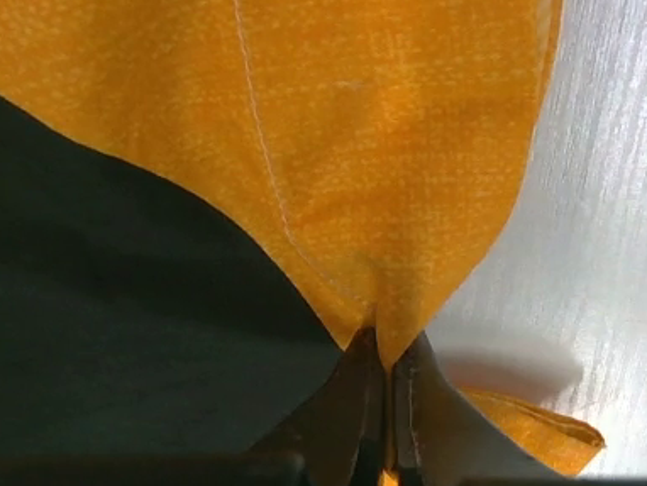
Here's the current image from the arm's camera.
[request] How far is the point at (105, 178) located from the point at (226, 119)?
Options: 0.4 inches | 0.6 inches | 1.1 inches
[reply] 1.1 inches
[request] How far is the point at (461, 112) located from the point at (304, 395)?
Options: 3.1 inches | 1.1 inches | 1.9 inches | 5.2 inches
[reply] 3.1 inches
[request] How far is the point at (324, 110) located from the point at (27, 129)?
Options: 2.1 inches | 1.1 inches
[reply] 2.1 inches
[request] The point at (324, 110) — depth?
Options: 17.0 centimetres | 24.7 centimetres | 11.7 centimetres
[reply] 11.7 centimetres
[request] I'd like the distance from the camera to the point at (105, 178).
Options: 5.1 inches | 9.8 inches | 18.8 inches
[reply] 5.1 inches
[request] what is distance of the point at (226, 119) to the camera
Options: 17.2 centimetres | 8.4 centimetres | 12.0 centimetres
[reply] 12.0 centimetres
